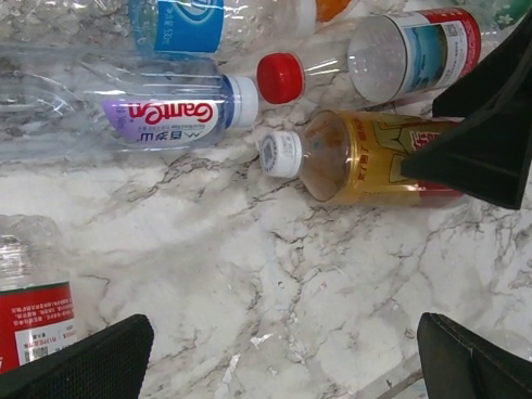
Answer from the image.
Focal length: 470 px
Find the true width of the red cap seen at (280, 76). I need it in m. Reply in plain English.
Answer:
The span of the red cap seen at (280, 76) from edge to edge is 0.030 m.
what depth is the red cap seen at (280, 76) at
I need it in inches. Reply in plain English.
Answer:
The depth of the red cap seen at (280, 76) is 12.0 in.
